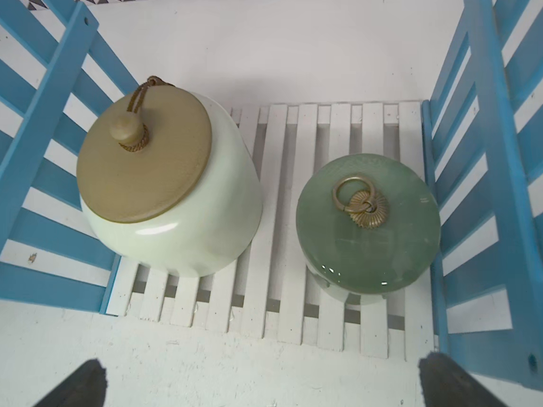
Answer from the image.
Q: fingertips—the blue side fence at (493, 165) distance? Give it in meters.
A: 0.150
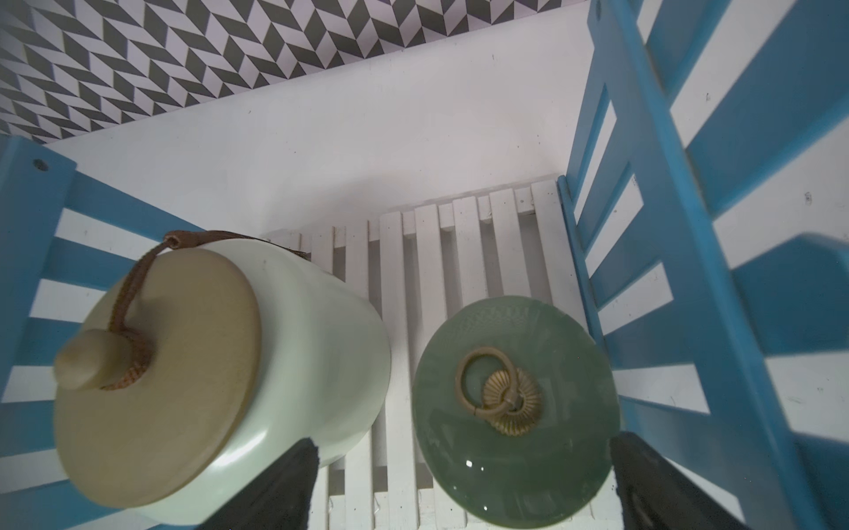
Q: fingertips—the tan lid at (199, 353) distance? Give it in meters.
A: 0.116
